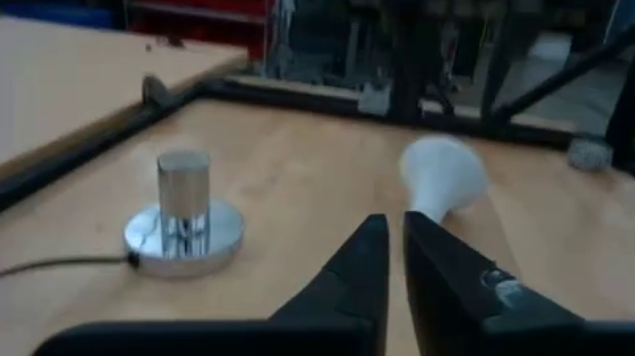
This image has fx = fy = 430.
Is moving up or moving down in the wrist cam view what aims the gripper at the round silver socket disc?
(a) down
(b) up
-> a
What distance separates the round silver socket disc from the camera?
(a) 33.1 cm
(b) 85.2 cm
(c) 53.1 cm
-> a
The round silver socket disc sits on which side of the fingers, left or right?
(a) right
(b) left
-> b
